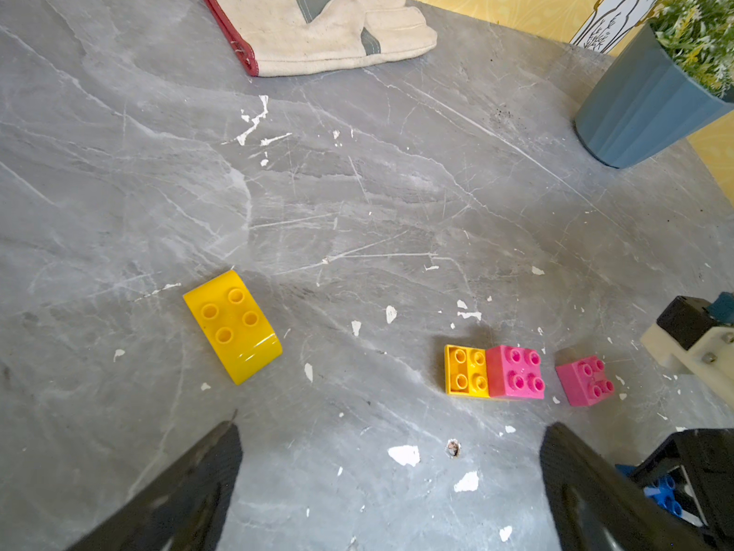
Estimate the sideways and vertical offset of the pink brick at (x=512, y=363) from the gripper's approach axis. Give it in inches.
3.4 in right / 2.7 in down

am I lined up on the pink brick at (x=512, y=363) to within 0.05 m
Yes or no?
no

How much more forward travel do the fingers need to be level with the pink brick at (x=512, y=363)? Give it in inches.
4.0 in

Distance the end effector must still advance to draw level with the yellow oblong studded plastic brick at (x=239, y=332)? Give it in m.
0.085 m

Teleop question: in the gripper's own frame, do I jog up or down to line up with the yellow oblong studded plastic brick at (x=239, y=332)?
down

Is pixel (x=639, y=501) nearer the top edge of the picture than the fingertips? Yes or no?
no

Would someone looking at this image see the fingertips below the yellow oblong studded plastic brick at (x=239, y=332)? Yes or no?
yes

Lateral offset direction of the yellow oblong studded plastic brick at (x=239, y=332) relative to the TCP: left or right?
left

